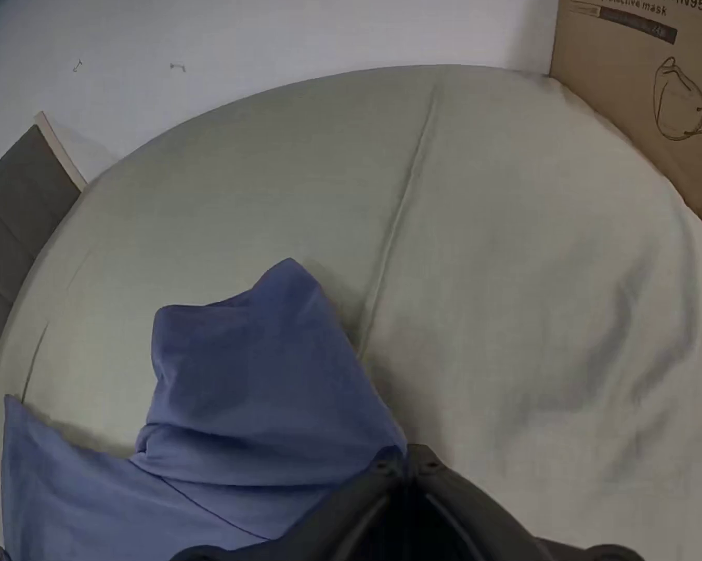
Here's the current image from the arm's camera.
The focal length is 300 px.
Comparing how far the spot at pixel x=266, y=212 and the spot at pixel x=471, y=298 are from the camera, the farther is the spot at pixel x=266, y=212.
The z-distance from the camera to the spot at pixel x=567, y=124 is 30.9 centimeters.
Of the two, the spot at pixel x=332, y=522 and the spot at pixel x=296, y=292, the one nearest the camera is the spot at pixel x=332, y=522.
